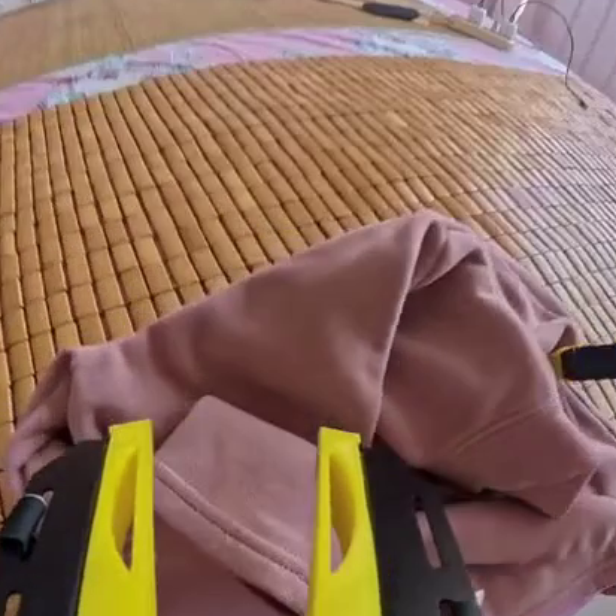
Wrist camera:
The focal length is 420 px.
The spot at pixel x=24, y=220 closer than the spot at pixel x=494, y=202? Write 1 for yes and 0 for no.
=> 1
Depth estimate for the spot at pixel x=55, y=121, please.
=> 63.0 cm
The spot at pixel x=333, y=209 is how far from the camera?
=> 53.3 cm
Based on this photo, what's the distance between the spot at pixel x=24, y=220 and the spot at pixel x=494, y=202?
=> 64.3 cm
